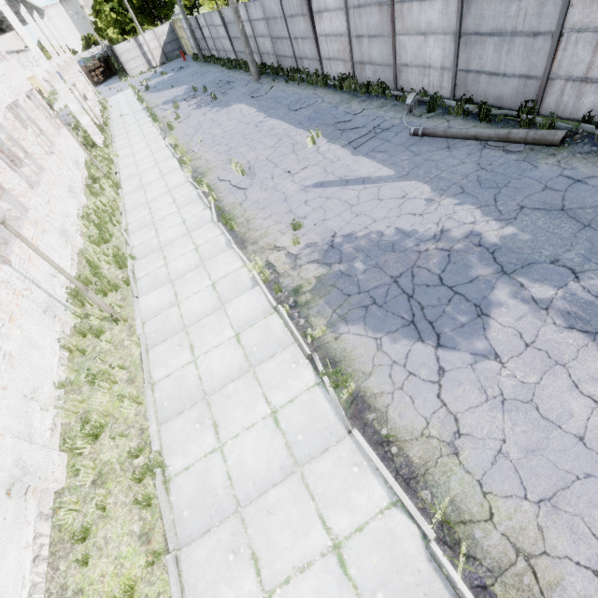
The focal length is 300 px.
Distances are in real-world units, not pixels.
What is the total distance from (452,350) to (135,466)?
5745 mm

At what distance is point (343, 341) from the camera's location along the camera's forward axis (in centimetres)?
562

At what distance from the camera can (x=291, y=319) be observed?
6312mm

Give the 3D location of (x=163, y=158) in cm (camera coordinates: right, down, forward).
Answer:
(-704, -733, 1559)

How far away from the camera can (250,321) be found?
6.53m

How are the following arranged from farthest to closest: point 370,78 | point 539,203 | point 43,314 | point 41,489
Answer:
point 370,78 → point 43,314 → point 539,203 → point 41,489

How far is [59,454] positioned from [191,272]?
15.8 feet

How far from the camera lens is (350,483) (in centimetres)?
414

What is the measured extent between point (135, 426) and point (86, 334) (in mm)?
3603

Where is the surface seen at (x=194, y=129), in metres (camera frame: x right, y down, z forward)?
(-6.09, -9.92, 17.48)

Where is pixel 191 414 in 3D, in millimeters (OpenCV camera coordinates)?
(-1989, 2127, 5512)

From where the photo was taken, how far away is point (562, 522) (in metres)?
3.35

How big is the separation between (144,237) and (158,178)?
4930mm

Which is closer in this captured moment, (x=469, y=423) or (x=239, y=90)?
(x=469, y=423)

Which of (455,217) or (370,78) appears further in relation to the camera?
(370,78)

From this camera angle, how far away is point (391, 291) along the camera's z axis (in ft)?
19.9

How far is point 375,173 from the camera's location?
29.8 ft

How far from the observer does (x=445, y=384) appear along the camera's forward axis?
4.63m

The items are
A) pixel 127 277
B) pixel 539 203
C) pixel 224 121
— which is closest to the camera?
pixel 539 203

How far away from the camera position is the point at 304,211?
879 cm

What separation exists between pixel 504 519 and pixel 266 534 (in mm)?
2935

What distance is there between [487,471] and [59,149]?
21.6m

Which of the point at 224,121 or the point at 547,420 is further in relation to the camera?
the point at 224,121
